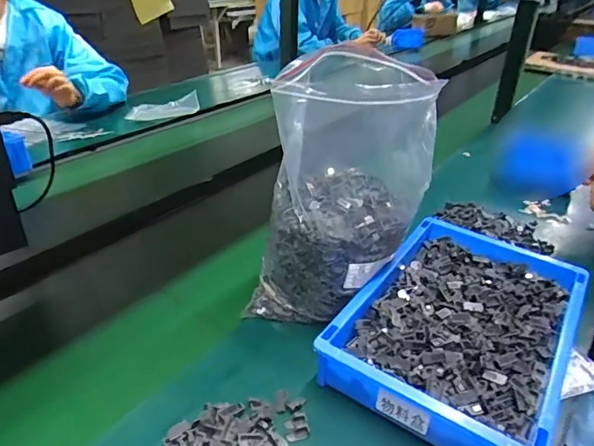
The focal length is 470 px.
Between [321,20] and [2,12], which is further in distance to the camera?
[321,20]

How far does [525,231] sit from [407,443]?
470mm

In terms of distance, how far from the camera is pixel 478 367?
468 millimetres

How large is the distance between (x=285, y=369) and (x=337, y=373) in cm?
7.4

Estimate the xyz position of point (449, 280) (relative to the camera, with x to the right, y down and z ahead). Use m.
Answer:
(0.189, 0.071, 0.582)

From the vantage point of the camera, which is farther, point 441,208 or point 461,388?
point 441,208

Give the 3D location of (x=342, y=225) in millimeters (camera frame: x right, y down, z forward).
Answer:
(48, 2, 498)

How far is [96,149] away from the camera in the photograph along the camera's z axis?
107.3cm

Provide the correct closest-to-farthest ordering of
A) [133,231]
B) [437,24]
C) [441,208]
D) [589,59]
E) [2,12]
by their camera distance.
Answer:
[133,231]
[441,208]
[2,12]
[589,59]
[437,24]

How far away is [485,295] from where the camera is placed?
0.562 metres

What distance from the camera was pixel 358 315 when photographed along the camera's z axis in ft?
1.689

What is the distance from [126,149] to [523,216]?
0.838 metres

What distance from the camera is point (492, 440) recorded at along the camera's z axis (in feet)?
1.231

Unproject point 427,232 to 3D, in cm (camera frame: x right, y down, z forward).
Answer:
(18.2, 1.4, 65.3)

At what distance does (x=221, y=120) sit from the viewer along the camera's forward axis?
43.31 inches

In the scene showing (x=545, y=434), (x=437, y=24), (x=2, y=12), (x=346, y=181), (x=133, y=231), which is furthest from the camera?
(x=437, y=24)

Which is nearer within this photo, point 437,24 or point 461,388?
point 461,388

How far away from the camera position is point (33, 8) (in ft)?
4.345

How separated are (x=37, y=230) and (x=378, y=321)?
67.6 centimetres

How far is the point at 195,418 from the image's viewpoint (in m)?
0.438

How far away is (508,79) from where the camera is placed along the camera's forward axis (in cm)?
110.0

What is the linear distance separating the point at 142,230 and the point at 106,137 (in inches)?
20.83

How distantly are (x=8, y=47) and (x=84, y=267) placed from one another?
3.071 feet
